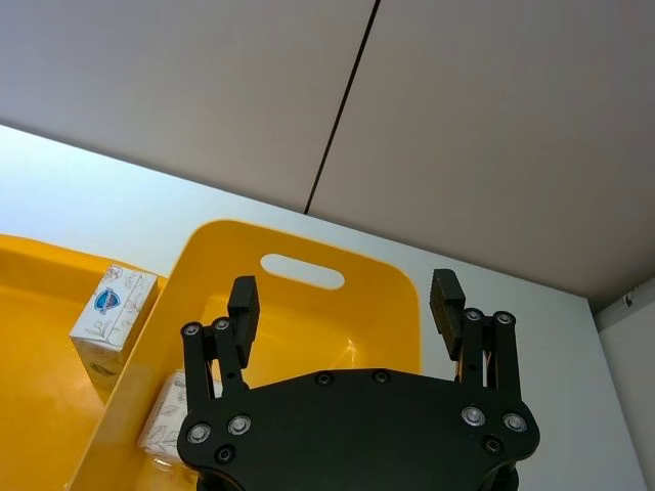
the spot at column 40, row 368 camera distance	33.8 cm.
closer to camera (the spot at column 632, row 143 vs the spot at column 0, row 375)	The spot at column 0, row 375.
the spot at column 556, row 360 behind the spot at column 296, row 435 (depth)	43.1 cm.
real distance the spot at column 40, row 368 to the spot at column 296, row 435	33.6 cm.
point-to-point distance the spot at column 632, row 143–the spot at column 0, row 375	62.2 cm.
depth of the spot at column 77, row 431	32.0 cm.
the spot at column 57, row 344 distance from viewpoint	35.3 cm.
